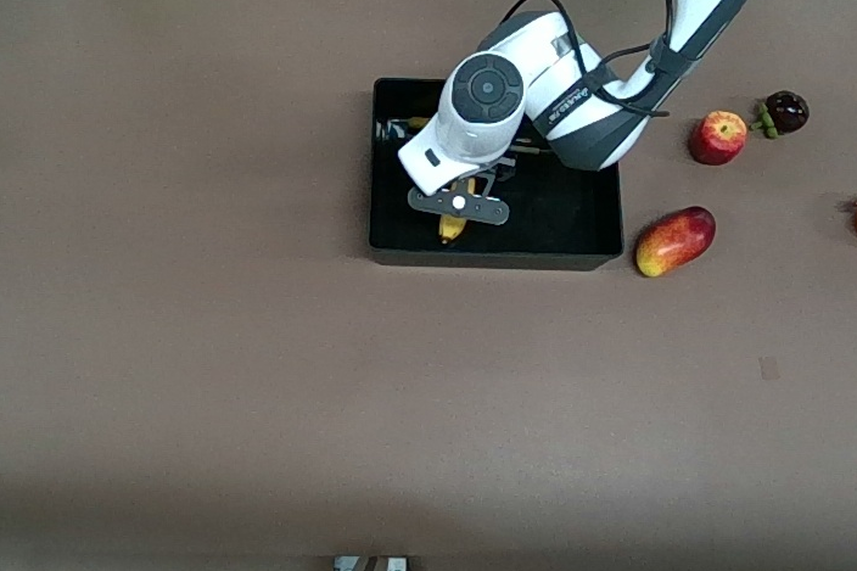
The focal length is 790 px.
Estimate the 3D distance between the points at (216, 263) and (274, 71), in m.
0.305
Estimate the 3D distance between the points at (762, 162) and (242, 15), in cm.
79.9
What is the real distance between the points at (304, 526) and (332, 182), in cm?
45.8
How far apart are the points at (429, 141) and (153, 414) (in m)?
0.503
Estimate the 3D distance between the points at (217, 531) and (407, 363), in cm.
31.4
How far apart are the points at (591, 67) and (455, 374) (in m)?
0.447
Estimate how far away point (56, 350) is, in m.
1.050
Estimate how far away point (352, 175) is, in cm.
113.9
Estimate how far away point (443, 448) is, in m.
1.015
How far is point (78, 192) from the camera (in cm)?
112.5
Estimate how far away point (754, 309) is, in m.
1.074
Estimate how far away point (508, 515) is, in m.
0.992
